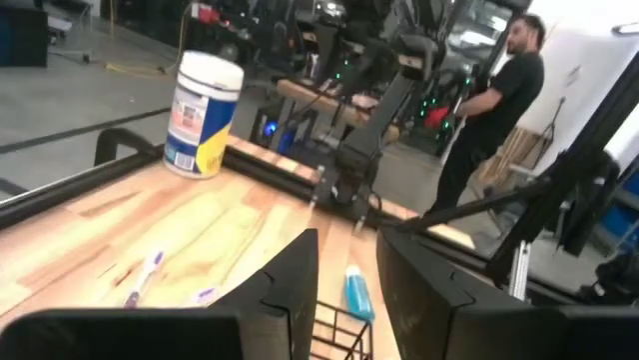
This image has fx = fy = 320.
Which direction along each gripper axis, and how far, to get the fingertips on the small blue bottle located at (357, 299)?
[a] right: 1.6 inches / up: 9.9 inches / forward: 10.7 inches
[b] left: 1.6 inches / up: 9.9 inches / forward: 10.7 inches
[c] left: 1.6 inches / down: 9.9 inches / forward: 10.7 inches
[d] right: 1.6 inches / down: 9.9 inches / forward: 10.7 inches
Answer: d
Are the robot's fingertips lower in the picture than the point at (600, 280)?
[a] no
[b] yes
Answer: a
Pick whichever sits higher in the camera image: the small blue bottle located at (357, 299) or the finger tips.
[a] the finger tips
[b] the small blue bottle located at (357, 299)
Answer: a
